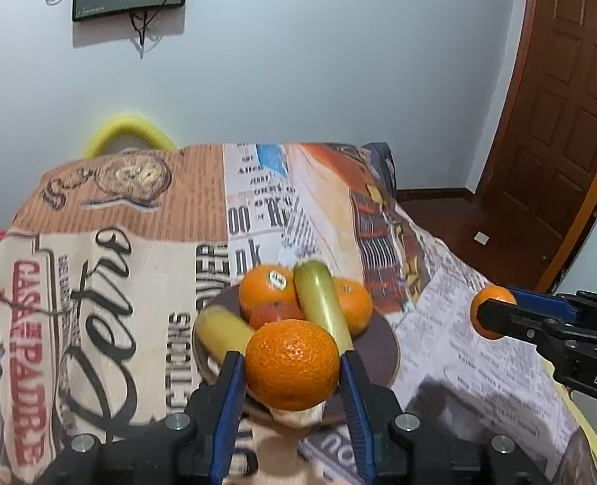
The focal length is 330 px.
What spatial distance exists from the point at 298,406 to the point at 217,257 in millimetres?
316

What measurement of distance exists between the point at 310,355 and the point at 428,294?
321 millimetres

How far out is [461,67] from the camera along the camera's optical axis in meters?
1.507

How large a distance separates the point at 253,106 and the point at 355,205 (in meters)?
0.953

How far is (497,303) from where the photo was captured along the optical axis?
15.9 centimetres

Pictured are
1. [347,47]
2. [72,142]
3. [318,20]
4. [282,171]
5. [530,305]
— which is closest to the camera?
[530,305]

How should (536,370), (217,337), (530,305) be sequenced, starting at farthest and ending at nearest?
(536,370) → (217,337) → (530,305)

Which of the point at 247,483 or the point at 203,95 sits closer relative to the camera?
the point at 247,483

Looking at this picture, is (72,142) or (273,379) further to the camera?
(72,142)

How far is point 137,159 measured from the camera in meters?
0.510

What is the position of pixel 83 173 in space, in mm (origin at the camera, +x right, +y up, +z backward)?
(-340, 120, -431)

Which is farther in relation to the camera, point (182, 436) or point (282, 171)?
point (282, 171)

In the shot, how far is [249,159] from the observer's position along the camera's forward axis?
1.877ft

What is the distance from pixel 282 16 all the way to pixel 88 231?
114.1 cm

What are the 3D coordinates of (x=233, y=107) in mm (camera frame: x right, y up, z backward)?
(-257, 550, -1222)

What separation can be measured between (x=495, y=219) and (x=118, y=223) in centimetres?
221.5

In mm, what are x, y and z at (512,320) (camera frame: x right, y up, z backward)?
(118, -39, -147)

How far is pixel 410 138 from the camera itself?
5.515ft

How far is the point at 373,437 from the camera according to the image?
0.066 meters

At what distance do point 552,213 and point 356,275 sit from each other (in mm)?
1852

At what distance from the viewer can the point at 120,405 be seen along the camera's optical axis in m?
0.214

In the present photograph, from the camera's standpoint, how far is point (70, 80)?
0.861m

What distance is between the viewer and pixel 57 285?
301 mm
